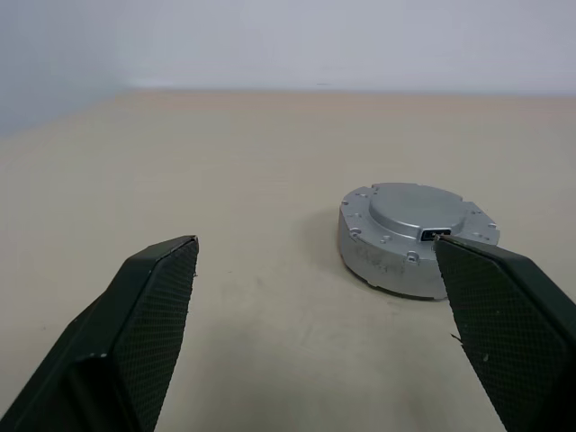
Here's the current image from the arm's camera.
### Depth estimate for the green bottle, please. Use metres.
not in the image

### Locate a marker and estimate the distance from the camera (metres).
marker not visible

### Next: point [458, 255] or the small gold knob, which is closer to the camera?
small gold knob not visible

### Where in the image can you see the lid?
[411, 205]

